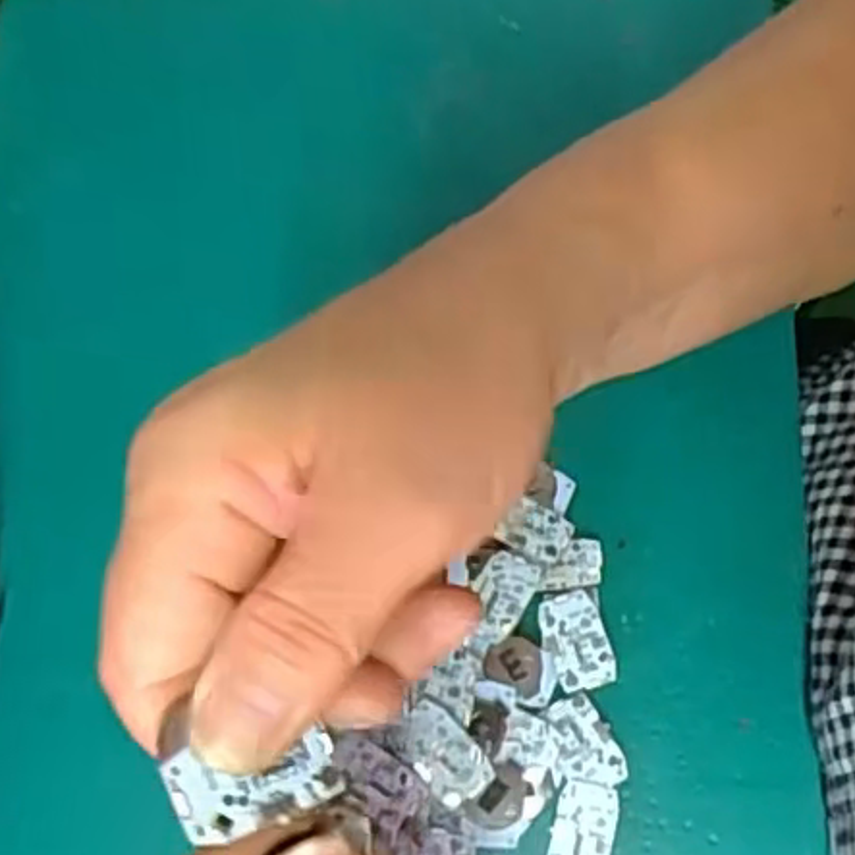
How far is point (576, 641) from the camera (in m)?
0.35
